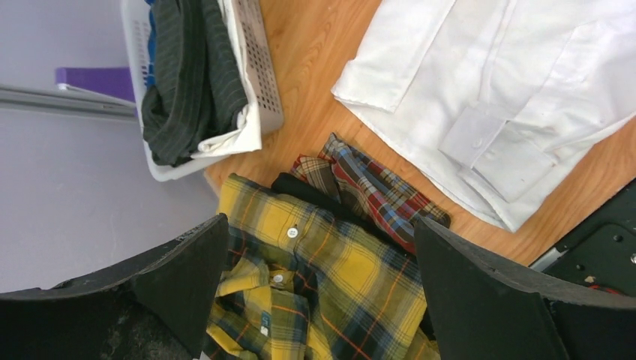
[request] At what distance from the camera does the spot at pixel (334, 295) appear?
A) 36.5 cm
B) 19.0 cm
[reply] A
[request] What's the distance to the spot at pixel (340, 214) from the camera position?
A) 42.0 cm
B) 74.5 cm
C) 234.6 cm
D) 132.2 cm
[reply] A
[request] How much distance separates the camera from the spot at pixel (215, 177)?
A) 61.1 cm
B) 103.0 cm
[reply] A
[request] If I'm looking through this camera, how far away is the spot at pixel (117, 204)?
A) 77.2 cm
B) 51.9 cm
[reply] B
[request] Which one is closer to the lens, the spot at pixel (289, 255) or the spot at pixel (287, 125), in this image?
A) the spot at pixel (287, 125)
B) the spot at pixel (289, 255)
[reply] B
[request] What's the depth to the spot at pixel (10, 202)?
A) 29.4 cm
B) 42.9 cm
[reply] B
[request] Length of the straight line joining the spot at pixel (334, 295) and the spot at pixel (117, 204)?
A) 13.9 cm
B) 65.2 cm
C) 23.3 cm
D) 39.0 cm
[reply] D
